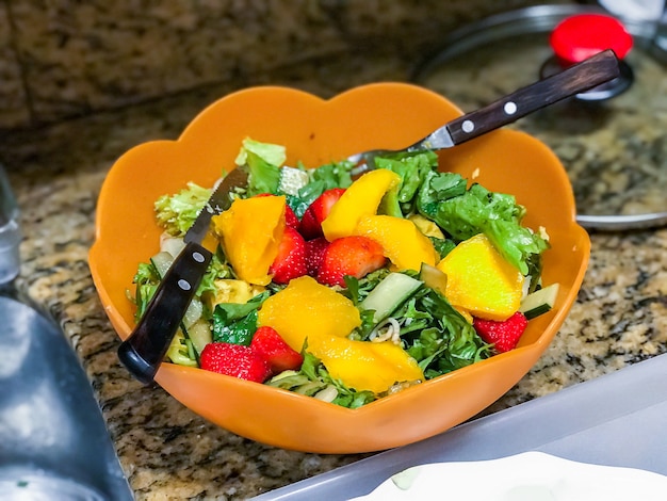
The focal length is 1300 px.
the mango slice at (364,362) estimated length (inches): 2.4
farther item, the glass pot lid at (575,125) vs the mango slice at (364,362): glass pot lid
